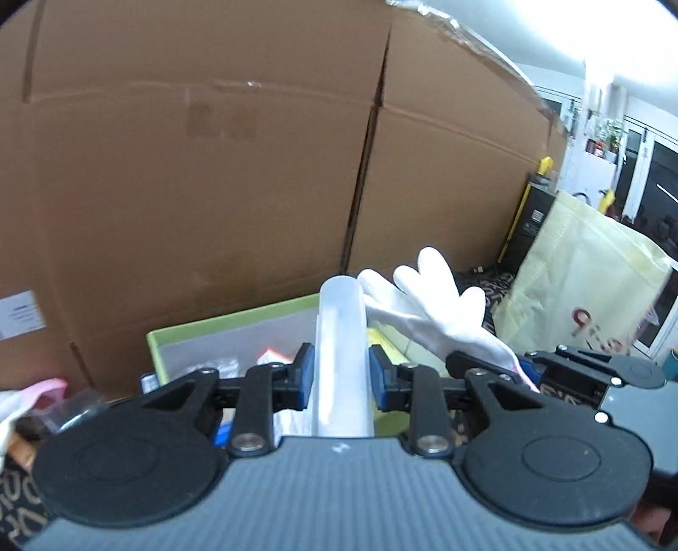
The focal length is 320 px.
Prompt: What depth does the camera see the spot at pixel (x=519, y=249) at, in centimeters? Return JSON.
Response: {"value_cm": 69.4}

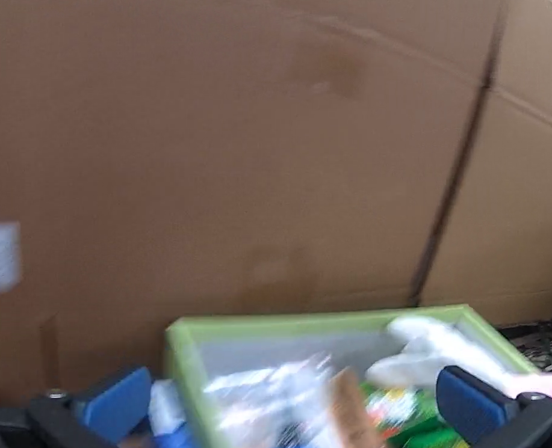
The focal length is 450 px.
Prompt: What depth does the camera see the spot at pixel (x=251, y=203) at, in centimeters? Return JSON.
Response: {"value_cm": 30.0}

